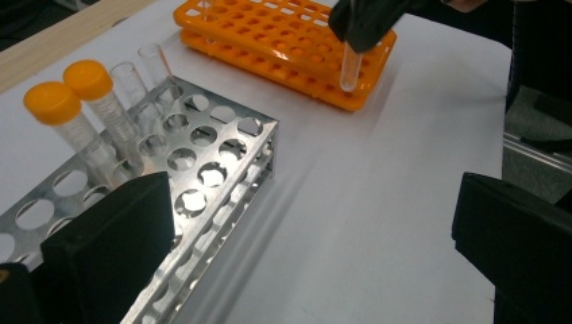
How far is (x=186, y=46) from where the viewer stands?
37.6 centimetres

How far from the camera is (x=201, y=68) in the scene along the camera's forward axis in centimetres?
35.4

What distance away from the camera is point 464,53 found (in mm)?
421

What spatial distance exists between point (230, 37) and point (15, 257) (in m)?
0.263

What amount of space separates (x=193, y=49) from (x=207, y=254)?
0.273m

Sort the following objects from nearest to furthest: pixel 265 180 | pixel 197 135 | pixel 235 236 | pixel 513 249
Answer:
pixel 513 249, pixel 197 135, pixel 235 236, pixel 265 180

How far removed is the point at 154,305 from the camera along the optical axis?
0.539 feet

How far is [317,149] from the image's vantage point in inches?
11.87

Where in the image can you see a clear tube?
(350, 66)

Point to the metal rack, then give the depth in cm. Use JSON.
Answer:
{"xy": [196, 168], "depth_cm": 18.9}

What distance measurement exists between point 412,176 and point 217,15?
278 millimetres

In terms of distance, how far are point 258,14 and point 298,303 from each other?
313mm

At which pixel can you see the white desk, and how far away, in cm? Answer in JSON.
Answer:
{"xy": [377, 203], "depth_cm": 27.3}

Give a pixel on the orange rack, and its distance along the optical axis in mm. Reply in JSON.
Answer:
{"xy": [270, 41], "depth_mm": 318}

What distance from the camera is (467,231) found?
0.266 ft

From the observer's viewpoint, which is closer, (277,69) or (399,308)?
(399,308)

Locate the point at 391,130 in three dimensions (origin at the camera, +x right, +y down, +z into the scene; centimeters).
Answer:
(11.8, -3.6, 32.6)

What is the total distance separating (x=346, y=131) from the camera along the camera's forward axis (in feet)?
1.044

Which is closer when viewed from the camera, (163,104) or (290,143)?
(163,104)

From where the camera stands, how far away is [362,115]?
334 millimetres

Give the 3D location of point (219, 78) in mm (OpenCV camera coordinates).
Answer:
(-79, -99, 347)
